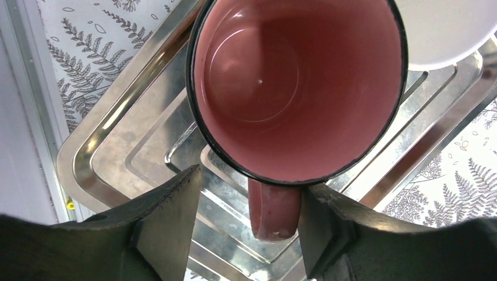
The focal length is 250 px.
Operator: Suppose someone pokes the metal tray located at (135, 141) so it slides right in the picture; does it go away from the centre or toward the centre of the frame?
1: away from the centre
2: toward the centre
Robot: 2
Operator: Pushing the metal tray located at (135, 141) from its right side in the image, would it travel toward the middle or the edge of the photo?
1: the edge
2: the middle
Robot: 1
